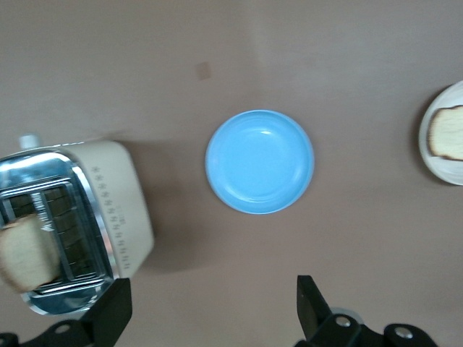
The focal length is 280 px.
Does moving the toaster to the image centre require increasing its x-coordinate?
yes
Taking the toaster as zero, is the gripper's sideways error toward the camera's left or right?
right
